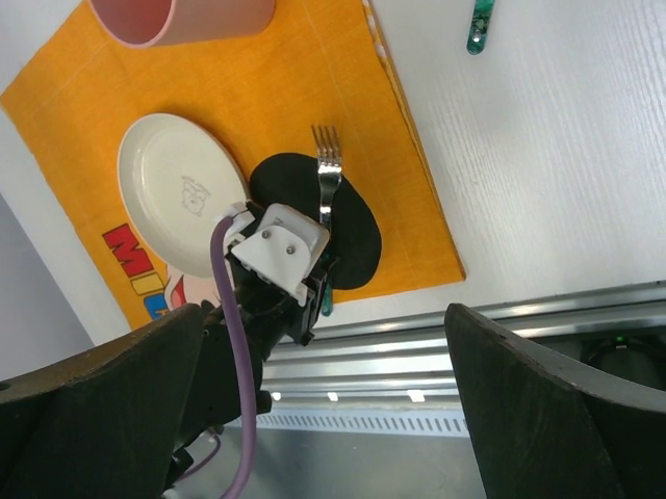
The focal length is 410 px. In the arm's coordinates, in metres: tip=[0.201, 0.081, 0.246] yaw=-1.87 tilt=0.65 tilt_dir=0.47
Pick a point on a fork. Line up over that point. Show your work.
Fork: at (326, 177)
Going straight down, the gripper lands at: (457, 174)
Error right in the image ≈ -0.122 m
Error up in the image ≈ -0.017 m
Image right, in the arm's axes = (cos(yaw), sin(yaw)) = (cos(-1.87), sin(-1.87)) = (-0.295, -0.956)
Image up, in the arm's axes = (-sin(yaw), cos(yaw)) = (0.956, -0.295)
Move = error right × image right + error up × image up = -0.122 × (-0.295, -0.956) + (-0.017) × (0.956, -0.295) = (0.020, 0.122) m
Goal = tip + move = (0.201, 0.081) + (0.020, 0.122) = (0.221, 0.203) m
Length of the move = √(0.020² + 0.122²) = 0.124 m
Lined up before moving (within 0.02 m)? 0.124 ≥ 0.02, so no
